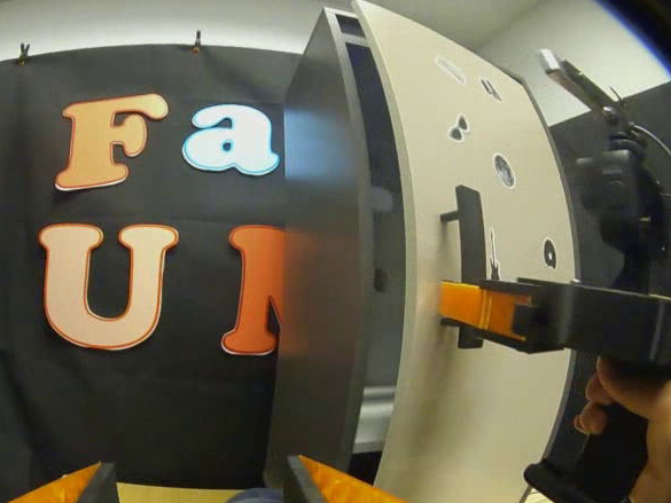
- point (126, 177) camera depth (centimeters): 70.3
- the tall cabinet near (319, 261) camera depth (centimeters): 47.3
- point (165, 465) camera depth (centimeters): 61.0
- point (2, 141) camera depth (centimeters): 58.2
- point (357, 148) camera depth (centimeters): 37.9
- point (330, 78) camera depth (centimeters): 44.4
